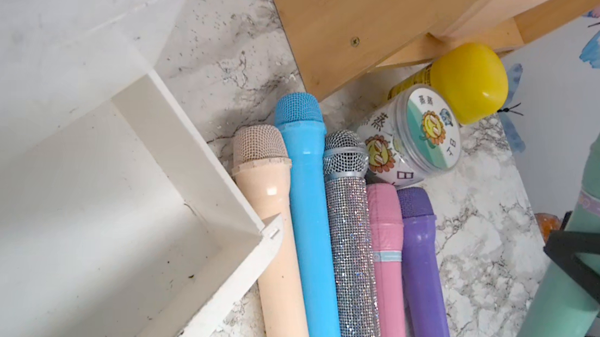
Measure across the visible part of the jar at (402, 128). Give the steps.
Actual size ≈ 7.4 cm
Opposite edges: (388, 101), (428, 177)
Size in the image = √((428 - 388)² + (177 - 101)²) = 86 px
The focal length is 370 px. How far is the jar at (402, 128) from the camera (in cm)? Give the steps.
Distance from the camera = focal length · actual size / size in the image = 370 · 7.4 / 86 = 31.8 cm
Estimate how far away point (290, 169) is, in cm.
29.4
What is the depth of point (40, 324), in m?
0.218
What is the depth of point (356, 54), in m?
0.315
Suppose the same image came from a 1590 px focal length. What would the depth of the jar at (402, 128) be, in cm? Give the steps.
Distance from the camera = focal length · actual size / size in the image = 1590 · 7.4 / 86 = 136.8 cm
